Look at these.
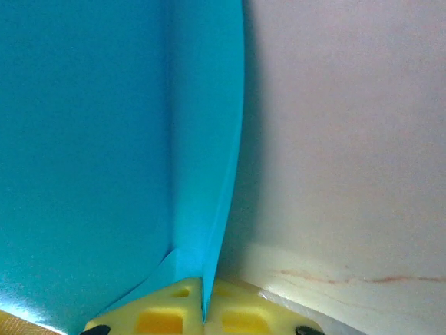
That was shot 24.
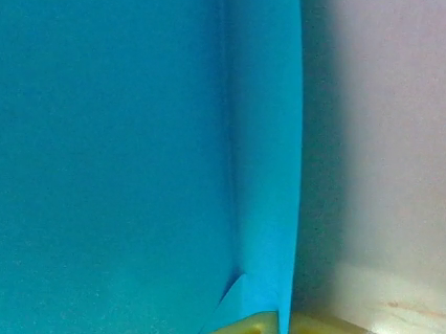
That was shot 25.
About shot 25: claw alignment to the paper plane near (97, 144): Left by 0.04 m; up by 0.04 m.
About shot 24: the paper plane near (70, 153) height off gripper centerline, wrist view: Up by 0.04 m.
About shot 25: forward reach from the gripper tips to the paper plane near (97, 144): 0.01 m.
